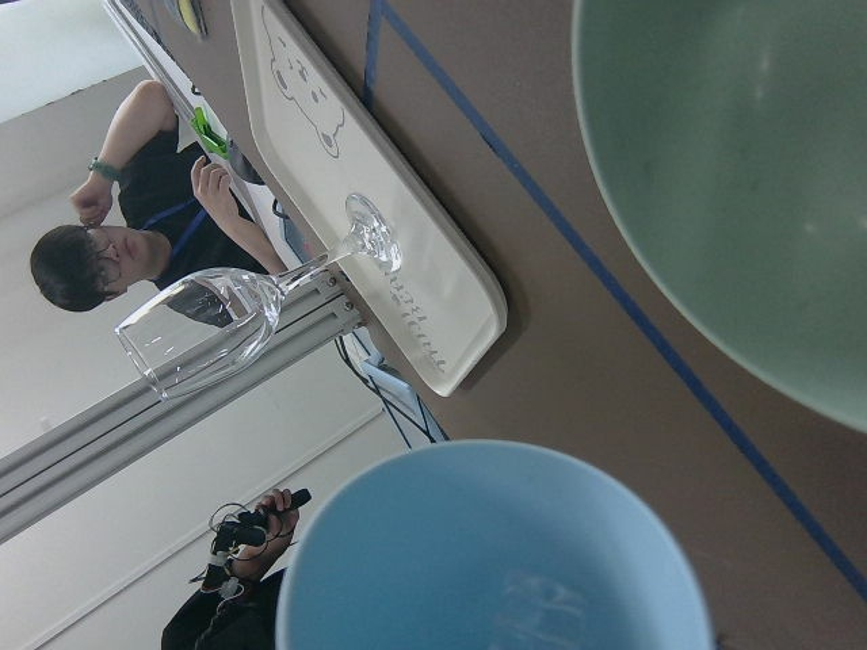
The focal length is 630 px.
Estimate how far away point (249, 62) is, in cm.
50.5
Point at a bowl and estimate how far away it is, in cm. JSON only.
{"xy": [489, 545], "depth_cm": 18.9}
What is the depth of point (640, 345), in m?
0.29
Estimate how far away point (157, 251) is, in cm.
152.7
